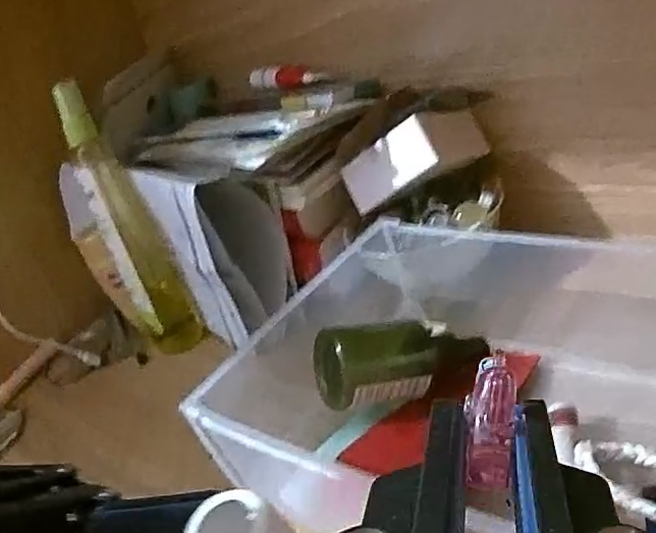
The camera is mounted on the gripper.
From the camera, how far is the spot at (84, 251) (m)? 0.49 m
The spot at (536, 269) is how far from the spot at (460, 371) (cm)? 7 cm
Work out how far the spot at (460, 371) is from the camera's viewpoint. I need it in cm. 32 cm
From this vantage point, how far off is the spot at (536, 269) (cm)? 30 cm
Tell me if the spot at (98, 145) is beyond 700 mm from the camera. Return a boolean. false
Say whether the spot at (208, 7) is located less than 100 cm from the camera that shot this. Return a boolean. true
